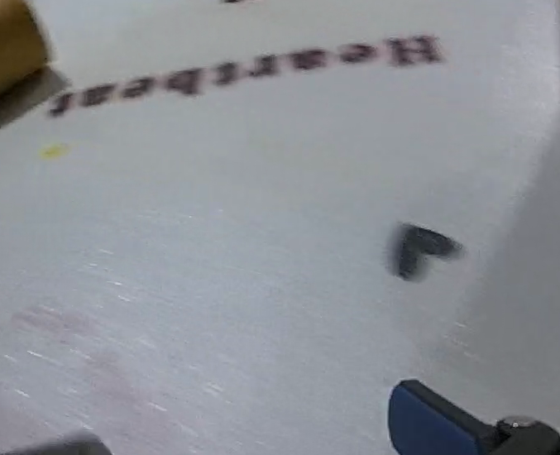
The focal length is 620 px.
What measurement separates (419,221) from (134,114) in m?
0.164

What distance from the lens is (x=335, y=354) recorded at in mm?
191

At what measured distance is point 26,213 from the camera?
0.270 meters

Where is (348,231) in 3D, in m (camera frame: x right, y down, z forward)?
(0.025, 0.001, 0.227)

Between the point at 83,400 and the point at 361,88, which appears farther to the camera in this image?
the point at 361,88

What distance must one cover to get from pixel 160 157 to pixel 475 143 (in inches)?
5.55

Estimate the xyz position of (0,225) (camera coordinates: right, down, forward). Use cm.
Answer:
(-13.1, -0.1, 26.9)

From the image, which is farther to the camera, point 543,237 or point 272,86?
point 272,86

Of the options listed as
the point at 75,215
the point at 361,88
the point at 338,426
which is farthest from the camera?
the point at 361,88

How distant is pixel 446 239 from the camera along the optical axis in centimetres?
21.5

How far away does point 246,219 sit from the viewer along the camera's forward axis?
0.789 feet

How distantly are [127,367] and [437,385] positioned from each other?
0.335 feet

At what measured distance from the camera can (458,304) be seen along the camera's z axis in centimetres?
19.5

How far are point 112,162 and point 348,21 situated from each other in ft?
0.513

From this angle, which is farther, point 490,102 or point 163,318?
point 490,102

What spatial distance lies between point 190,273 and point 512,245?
118mm

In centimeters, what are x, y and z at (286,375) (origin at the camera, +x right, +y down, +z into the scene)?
(0.3, 4.6, 18.9)

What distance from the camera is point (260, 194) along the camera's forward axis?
25.0 centimetres

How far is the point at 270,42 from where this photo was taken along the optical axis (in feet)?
1.097

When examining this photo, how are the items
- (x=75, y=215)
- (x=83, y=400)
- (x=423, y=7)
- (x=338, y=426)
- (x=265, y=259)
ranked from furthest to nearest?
(x=423, y=7) > (x=75, y=215) > (x=265, y=259) > (x=83, y=400) > (x=338, y=426)

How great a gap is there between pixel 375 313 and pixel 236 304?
48mm

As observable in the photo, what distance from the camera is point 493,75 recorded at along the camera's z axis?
27.7cm

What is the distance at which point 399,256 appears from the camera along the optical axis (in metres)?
0.214
